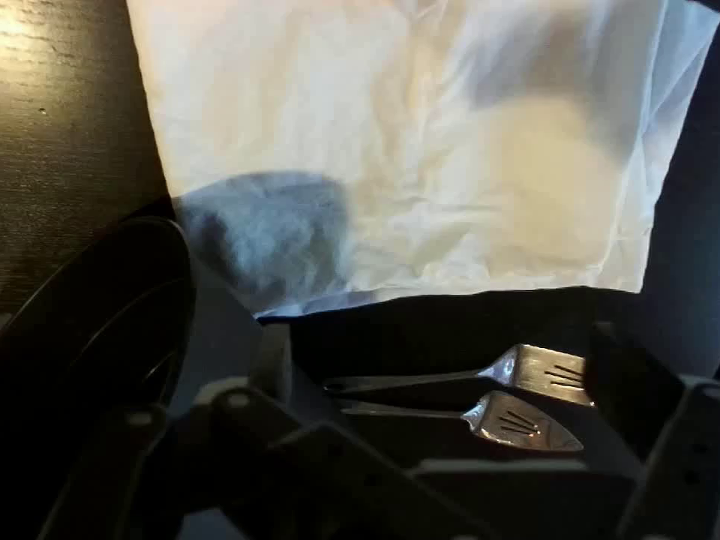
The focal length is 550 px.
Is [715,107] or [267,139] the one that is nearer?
[267,139]

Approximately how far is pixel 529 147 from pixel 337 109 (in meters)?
0.139

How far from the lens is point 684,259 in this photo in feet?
1.592

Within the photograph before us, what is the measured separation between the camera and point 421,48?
360mm

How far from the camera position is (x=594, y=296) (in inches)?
19.43

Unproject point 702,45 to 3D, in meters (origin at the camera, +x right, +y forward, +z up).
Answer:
(0.226, 0.375, 0.149)

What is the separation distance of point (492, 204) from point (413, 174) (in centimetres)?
6.4

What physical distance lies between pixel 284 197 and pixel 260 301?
0.080 m

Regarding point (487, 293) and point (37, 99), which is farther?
point (487, 293)

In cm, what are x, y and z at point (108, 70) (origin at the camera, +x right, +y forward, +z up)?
(-16.2, 34.7, 12.8)

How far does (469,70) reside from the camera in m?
0.369

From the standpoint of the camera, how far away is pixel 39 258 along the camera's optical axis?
0.405m

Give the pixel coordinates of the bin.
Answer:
(101, 315)

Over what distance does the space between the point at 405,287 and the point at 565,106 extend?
0.560 feet

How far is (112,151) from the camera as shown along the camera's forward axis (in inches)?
14.69

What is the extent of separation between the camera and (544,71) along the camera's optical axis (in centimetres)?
37.4

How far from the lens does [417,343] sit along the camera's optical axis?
496 mm

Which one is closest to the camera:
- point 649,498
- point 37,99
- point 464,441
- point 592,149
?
point 649,498
